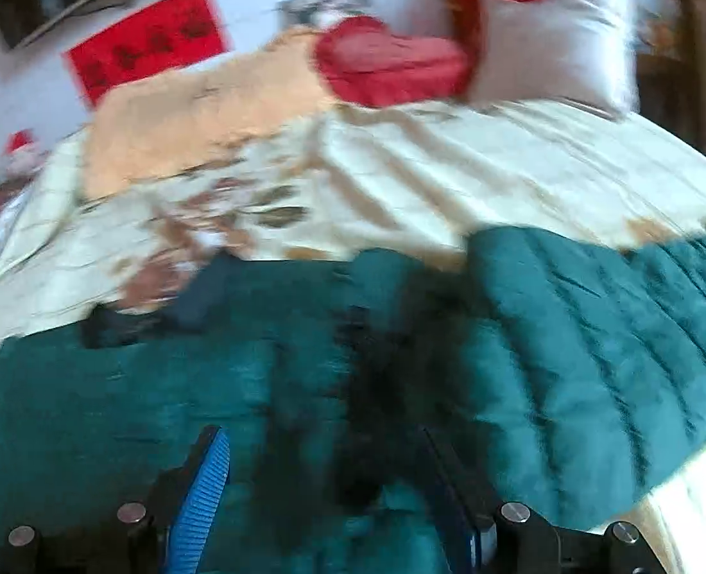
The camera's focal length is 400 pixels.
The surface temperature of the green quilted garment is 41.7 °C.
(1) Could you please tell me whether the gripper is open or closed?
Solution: It is open.
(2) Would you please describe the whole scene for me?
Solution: A dark green quilted garment is spread out on a bed, with the two jaws of a gripper in front of it. The bed has a cream bedspread with a brown floral pattern, and several cushions rest towards the back. The picture is rather blurry, and a red hanging can be seen on the wall behind.
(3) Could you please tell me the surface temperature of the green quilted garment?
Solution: The surface temperature of the green quilted garment is 41.7 °C.
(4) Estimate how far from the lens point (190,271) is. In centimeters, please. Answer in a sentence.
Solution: From where the picture was taken, point (190,271) is about 37.9 centimeters away.
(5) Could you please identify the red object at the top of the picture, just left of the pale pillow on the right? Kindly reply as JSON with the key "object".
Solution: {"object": "heart-shaped cushion"}
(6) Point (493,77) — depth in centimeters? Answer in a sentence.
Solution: The camera is separated from point (493,77) by 72.1 centimeters.
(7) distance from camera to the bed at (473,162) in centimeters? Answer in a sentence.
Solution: The range from the camera to the bed at (473,162) is 41.4 centimeters.
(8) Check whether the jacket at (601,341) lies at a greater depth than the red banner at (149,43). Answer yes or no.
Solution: no
